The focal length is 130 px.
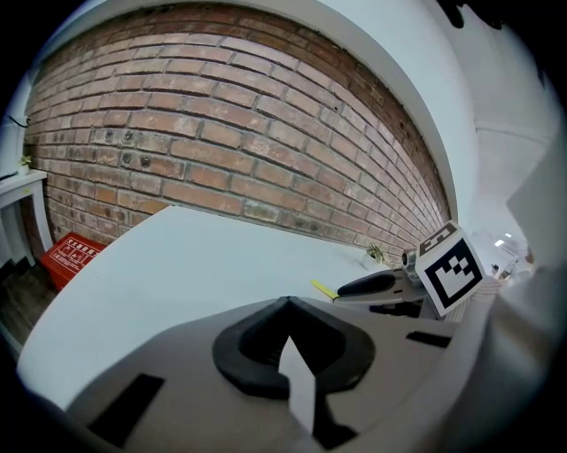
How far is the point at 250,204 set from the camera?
37.5cm

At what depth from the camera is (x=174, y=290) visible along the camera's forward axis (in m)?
0.120

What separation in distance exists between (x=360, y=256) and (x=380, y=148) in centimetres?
43.9

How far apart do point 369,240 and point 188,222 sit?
0.716 metres

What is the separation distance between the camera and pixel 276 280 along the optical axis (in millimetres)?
210

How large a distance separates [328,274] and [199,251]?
0.848 feet

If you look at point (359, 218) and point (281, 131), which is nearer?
point (281, 131)

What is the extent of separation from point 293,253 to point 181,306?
0.817ft

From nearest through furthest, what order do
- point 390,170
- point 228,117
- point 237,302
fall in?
point 237,302 < point 228,117 < point 390,170

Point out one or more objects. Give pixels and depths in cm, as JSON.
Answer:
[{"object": "knife", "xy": [325, 289], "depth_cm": 21.7}]

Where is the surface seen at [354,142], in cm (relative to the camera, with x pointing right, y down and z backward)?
(24.1, -29.4, -38.2)

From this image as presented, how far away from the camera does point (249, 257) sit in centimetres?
24.1

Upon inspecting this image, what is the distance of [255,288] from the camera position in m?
0.178

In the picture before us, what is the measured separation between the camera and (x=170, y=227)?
0.218 metres

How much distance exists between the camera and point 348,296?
0.553 ft

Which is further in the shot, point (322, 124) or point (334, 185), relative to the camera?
point (334, 185)

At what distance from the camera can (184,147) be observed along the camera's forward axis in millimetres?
266

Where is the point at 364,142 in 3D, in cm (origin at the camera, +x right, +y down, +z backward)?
(28.7, -30.7, -38.9)
